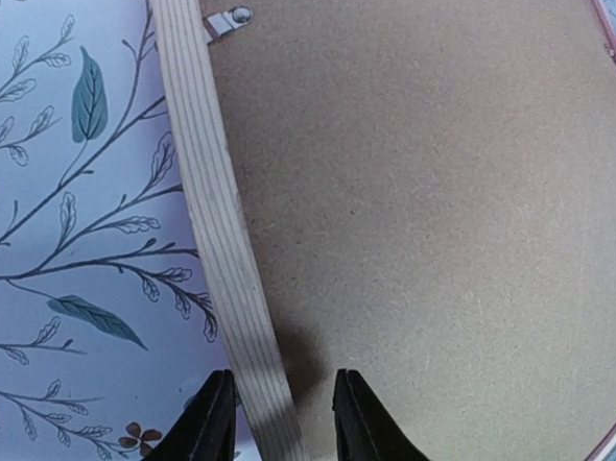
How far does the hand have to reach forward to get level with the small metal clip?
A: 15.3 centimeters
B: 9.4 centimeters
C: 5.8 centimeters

C

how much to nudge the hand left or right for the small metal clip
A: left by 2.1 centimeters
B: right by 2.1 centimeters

A

